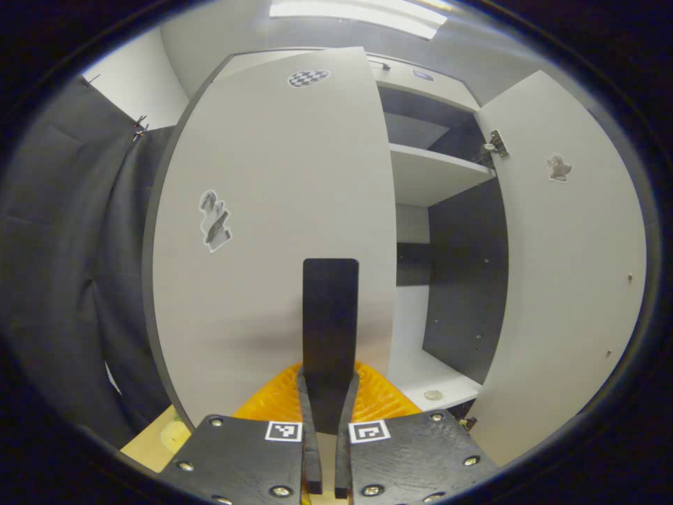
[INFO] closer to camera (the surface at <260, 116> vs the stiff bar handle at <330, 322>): The stiff bar handle at <330, 322>.
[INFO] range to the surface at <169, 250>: 0.158 m.
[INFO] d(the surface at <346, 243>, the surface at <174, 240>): 0.152 m.
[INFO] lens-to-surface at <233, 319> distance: 0.169 m.
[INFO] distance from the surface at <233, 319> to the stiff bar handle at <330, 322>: 0.112 m.
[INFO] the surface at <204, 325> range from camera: 0.163 m.
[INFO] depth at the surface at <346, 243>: 0.187 m.
